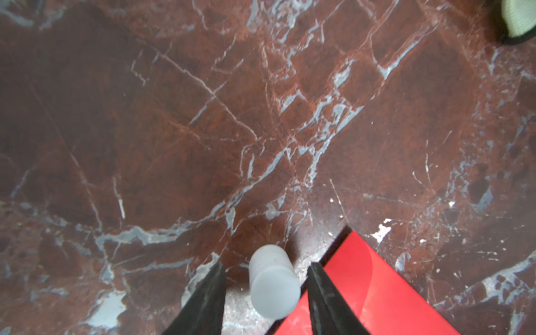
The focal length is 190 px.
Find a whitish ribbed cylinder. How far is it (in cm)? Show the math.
Pixel: (272, 280)
Edges: (249, 286), (298, 278)
Size in pixels = √((298 - 249)² + (286 - 278)²) = 50 px
Physical size ≈ 2.2 cm
Distance = focal length × physical size / size in pixels = 190 × 2.2 / 50 = 8.4 cm
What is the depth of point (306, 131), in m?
0.11
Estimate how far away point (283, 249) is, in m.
0.11
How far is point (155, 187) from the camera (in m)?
0.10
